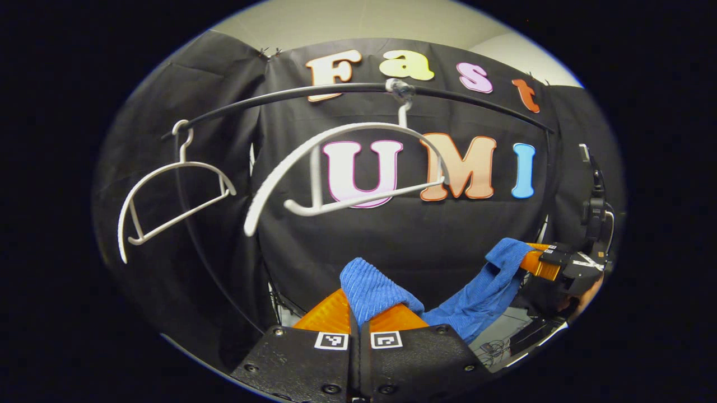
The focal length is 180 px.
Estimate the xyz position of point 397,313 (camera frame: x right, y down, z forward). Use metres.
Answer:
(0.025, 0.078, 0.093)

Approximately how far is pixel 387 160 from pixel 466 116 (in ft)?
1.321

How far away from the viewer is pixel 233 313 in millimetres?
507

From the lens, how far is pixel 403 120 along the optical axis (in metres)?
0.219

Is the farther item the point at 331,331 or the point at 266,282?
the point at 266,282

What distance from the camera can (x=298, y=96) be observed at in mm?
184

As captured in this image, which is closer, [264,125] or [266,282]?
[264,125]

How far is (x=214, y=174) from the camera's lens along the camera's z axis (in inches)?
18.52

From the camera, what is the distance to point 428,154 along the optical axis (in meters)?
0.623

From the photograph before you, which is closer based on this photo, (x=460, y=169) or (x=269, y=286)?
(x=460, y=169)

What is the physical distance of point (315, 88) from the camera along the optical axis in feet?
0.595

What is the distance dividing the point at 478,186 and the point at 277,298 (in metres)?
1.186

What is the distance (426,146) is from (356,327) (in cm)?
68.0

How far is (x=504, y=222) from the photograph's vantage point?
0.612 m

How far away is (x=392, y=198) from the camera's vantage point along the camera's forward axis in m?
0.664

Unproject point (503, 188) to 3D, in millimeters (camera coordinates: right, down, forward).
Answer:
(630, -86, 588)

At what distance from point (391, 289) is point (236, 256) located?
2.468 feet

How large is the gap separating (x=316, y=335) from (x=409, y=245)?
0.686 meters

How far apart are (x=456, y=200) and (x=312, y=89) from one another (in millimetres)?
652

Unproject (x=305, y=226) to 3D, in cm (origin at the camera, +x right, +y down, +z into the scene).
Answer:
(-22.7, 9.9, 72.5)

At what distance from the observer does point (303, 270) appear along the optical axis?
2.552 feet

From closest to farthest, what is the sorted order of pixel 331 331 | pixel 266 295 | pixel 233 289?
pixel 331 331 → pixel 233 289 → pixel 266 295

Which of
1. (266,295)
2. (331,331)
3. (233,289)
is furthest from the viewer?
(266,295)
